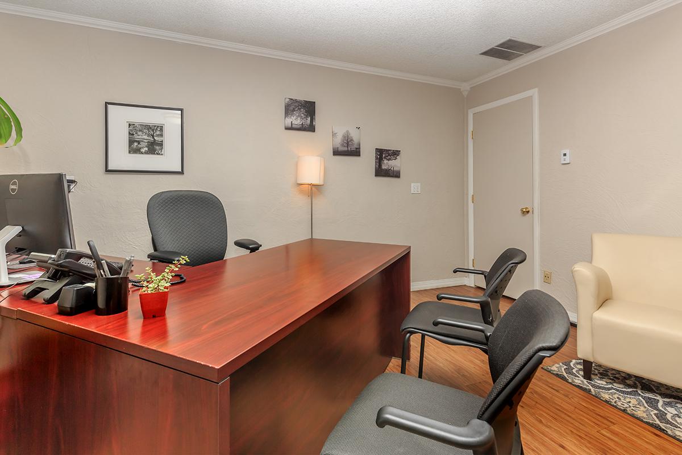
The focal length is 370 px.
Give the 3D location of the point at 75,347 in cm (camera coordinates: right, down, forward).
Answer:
(-64, 29, 88)

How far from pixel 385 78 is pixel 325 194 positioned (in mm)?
1521

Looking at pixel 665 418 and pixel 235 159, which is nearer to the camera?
pixel 665 418

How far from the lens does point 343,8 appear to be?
280 cm

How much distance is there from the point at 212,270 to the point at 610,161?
322 centimetres

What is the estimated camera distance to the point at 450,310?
202 cm

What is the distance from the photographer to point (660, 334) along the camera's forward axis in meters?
1.89

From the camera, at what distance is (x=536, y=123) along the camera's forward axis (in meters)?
3.66

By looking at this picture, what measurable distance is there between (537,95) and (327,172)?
2.24 metres

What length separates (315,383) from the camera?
1.24 m

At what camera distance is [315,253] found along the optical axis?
2.16 m

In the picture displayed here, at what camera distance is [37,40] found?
2908 millimetres

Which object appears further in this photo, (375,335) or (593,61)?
(593,61)

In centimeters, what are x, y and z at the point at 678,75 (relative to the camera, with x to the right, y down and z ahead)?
(241, -108, 262)

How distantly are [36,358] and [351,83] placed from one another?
375 centimetres

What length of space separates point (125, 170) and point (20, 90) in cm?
92

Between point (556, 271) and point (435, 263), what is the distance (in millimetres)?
1362

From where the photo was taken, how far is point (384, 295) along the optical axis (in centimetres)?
222

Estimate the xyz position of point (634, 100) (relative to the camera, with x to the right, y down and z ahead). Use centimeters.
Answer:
(230, -99, 288)

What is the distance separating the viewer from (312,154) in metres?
3.92

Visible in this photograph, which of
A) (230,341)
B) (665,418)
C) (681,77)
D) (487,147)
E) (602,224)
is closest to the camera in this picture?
(230,341)

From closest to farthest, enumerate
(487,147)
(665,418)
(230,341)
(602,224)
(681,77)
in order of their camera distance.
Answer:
(230,341) → (665,418) → (681,77) → (602,224) → (487,147)

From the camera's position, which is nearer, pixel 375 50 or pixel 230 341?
pixel 230 341
